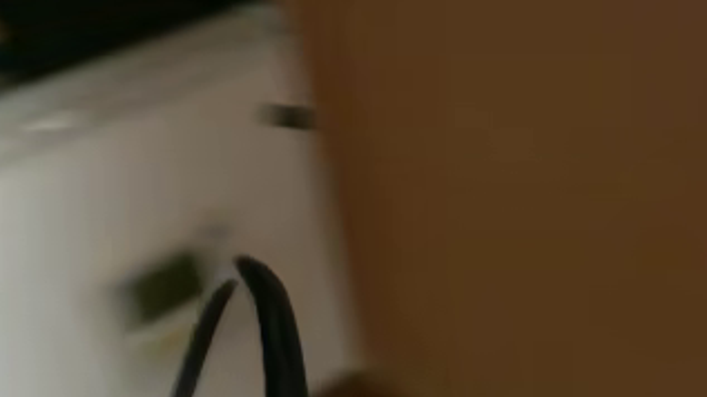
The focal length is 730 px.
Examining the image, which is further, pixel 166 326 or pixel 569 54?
pixel 166 326

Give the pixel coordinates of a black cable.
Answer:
(275, 344)

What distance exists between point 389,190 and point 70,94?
0.26 m

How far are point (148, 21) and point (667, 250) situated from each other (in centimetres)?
41.3

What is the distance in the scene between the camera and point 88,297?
0.56 meters

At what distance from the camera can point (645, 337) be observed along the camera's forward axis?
0.44 m

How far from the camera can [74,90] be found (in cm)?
53.4

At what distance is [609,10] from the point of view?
37.0 centimetres

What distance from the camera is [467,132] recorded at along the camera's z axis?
0.50 metres

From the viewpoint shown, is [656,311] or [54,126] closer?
[656,311]

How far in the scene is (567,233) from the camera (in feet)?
1.51

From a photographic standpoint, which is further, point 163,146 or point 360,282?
point 360,282

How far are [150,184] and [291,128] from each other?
137 mm

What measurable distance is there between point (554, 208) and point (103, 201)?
0.33 m

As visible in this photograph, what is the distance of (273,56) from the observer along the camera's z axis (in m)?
0.60

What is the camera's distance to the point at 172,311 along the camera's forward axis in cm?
60.9

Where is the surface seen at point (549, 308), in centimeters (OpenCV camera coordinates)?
(13.4, 7.6, 50.5)

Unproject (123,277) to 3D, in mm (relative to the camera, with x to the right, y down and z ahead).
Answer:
(-185, 64, 567)
